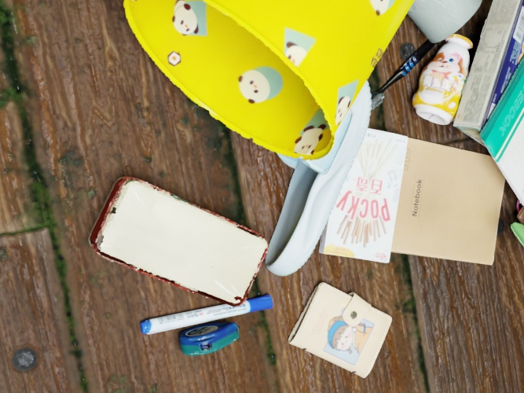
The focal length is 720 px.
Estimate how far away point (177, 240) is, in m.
0.710
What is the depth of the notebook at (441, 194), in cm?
93.6
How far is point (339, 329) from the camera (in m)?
0.860
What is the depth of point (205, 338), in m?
0.763
